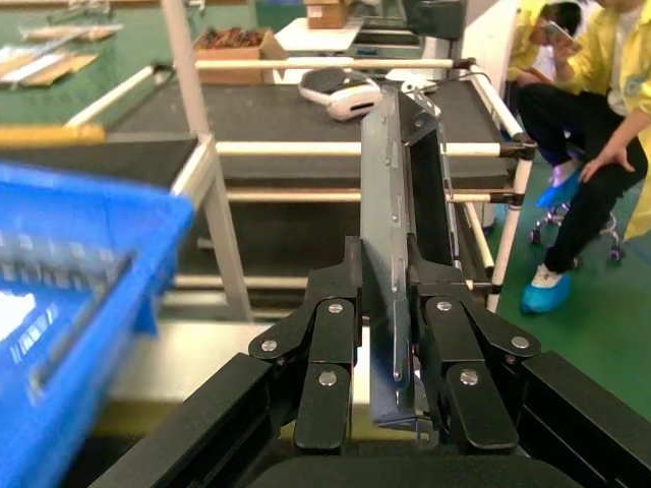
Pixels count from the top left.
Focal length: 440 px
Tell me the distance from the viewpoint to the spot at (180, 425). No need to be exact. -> Approximately 9 cm.
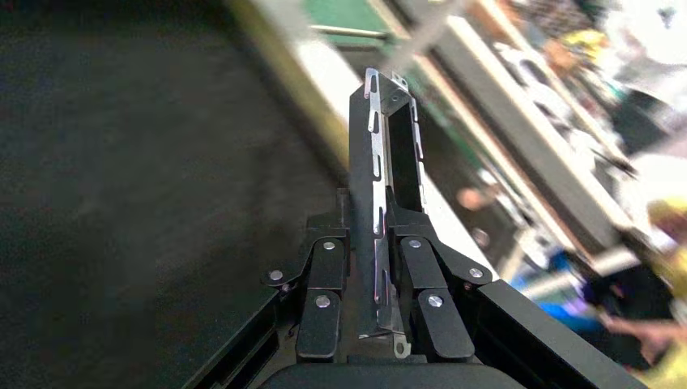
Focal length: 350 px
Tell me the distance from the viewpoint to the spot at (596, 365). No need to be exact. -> Approximately 8 cm.
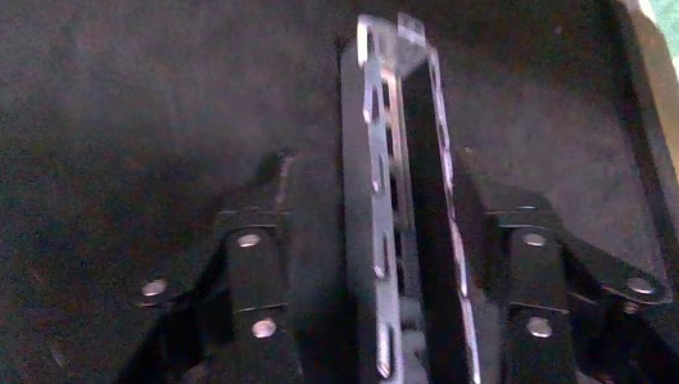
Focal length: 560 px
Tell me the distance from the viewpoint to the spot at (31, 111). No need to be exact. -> Approximately 13 cm.
